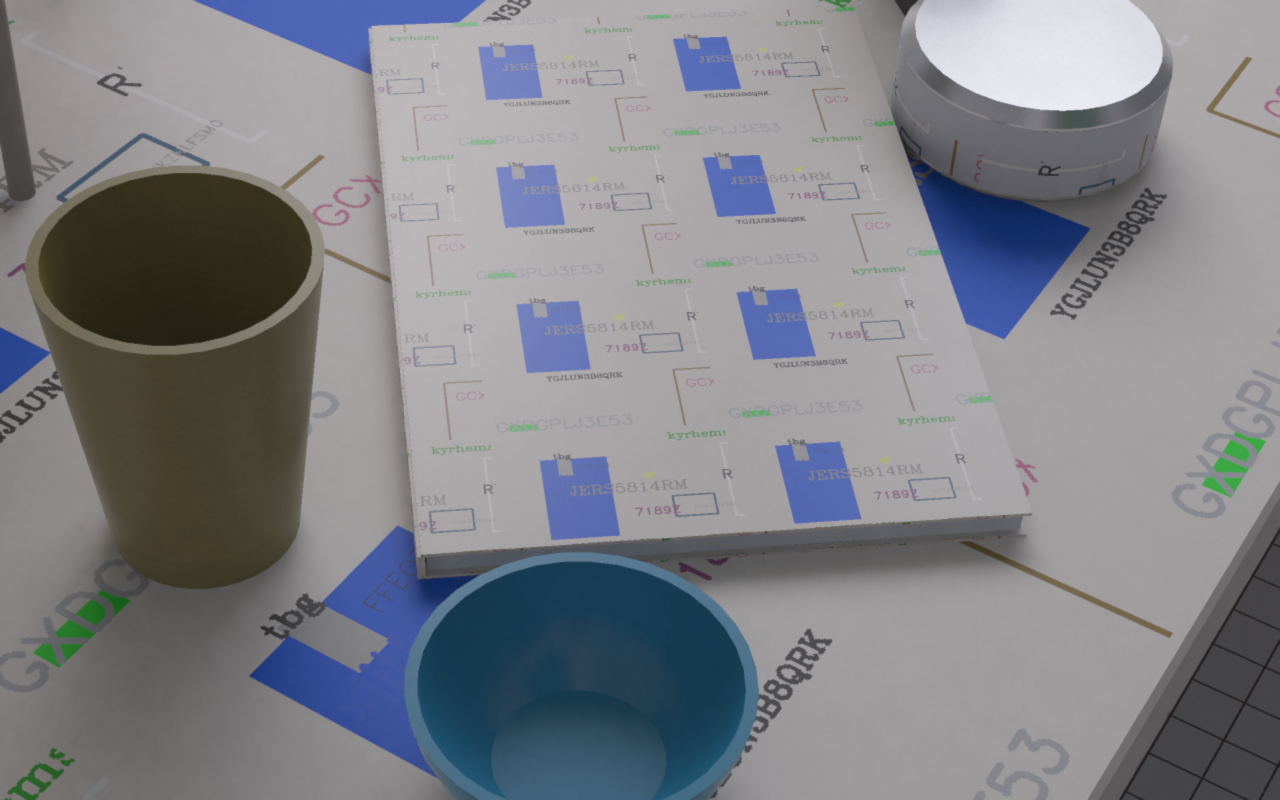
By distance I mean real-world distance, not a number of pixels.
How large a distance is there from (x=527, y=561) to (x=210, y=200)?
120mm

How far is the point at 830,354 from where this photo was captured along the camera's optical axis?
66.9 cm

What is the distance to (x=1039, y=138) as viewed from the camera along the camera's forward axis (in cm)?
71.7

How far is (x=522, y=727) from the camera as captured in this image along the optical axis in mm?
574

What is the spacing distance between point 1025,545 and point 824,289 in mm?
104

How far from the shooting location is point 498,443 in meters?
0.64

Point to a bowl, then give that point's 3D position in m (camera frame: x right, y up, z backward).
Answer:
(580, 684), at (-0.015, -0.070, -0.583)

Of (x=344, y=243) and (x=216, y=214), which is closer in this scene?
(x=216, y=214)

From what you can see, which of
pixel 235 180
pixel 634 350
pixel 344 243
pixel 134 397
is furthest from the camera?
pixel 344 243

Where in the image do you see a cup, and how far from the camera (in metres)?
[190, 410], 0.554 metres

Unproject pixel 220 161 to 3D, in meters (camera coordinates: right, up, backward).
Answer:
(-0.129, 0.073, -0.735)

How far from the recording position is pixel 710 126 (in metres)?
0.74

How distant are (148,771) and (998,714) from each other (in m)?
0.21

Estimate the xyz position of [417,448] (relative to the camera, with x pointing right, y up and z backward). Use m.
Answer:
(-0.059, -0.013, -0.634)

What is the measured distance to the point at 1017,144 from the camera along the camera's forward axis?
0.72 m

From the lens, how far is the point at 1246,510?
64.4cm

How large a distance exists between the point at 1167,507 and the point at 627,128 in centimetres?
20.9

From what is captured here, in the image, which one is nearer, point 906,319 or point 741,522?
point 741,522

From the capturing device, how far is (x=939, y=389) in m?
0.66
